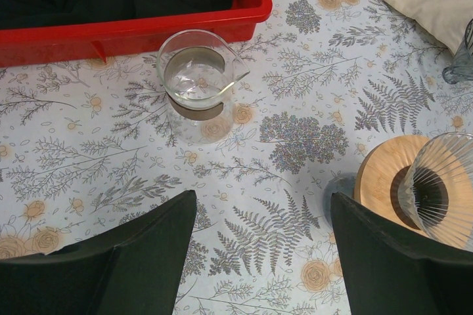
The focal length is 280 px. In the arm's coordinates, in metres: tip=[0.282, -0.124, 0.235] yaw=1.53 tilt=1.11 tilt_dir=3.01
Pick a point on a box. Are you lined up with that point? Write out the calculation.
Box: pixel (37, 45)
Spot straight below the gripper: (235, 215)
Gap right in the picture ≈ -0.222 m
Gap up in the picture ≈ 0.175 m
Picture right, in the arm's axes = (cos(yaw), sin(yaw)) = (cos(1.53), sin(1.53)) = (0.041, 0.999)
Picture up, in the arm's axes = (-sin(yaw), cos(yaw)) = (-0.999, 0.041)
Move = gap right × picture right + gap up × picture up = -0.222 × (0.041, 0.999) + 0.175 × (-0.999, 0.041) = (-0.184, -0.215) m
New position = tip + move = (0.282, -0.124) + (-0.184, -0.215) = (0.098, -0.339) m
Length of the move = √((-0.184)² + (-0.215)²) = 0.283 m
Lined up (within 0.02 m)? 0.283 ≥ 0.02, so no
